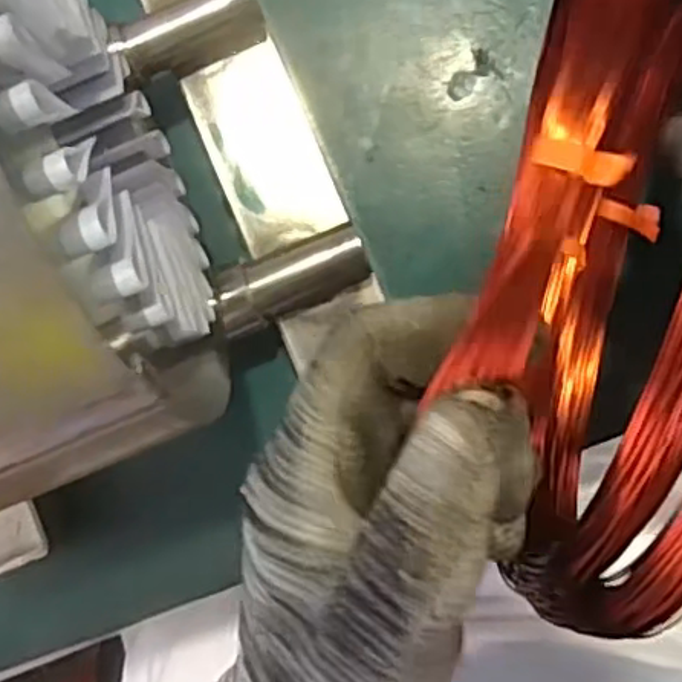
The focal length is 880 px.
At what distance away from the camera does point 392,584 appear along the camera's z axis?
0.612 feet

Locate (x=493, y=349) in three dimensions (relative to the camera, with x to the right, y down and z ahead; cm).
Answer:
(3.4, 0.1, 19.7)

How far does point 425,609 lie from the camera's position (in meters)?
0.19

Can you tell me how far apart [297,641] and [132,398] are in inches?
2.63

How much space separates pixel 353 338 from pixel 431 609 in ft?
0.19

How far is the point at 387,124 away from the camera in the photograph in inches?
12.63

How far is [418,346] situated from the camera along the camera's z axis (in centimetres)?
19.8

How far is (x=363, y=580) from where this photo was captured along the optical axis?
0.622 ft

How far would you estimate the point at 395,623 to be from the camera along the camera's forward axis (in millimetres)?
187

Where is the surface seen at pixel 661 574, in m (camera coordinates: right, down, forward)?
(0.072, 0.052, 0.208)

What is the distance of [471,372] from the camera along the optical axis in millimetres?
198

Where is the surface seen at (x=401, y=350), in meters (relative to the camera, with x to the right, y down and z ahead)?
(0.013, 0.001, 0.198)

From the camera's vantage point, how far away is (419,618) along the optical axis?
0.19 m

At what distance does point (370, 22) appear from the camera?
1.041 ft
